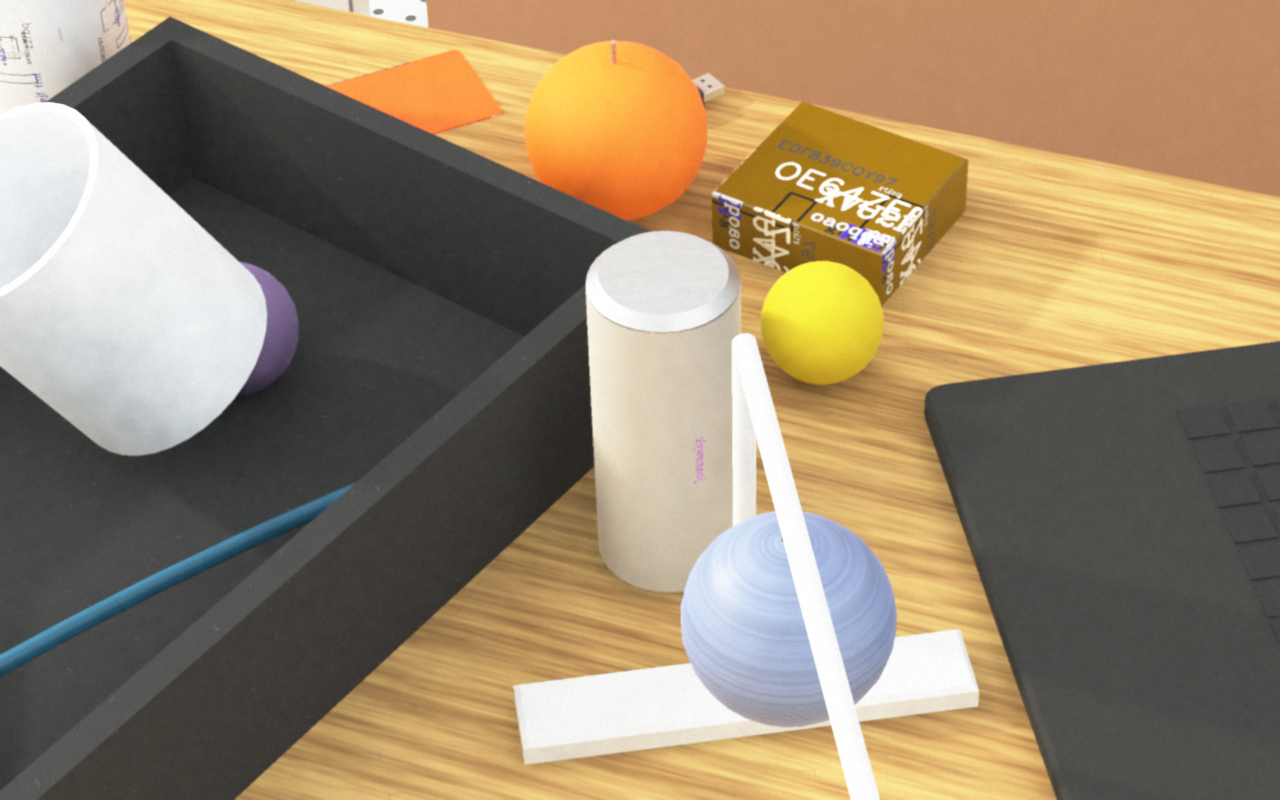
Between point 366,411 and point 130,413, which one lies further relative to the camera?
point 366,411

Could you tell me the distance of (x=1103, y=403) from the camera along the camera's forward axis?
1.16 metres

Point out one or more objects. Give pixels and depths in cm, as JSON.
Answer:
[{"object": "box", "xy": [840, 198], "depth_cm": 122.9}]

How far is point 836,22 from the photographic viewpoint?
5.726ft

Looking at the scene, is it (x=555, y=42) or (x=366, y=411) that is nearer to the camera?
(x=366, y=411)

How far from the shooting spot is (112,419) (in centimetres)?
110.4

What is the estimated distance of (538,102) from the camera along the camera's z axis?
1.24m

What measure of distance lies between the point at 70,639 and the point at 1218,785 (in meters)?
0.41

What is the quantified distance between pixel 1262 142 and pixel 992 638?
2.258ft

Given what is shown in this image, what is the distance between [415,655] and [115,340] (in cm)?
15.5

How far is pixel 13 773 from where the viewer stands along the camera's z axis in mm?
1045

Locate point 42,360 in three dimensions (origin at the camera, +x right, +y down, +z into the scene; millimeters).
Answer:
(-212, -14, 1073)

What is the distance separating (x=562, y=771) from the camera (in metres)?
1.04

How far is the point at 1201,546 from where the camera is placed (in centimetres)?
109.9

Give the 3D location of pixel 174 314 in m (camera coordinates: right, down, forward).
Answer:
(-0.167, -0.031, 1.085)

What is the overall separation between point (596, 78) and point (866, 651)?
1.277 feet

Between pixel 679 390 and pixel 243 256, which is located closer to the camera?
pixel 679 390

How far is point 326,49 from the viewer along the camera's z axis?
1365 millimetres
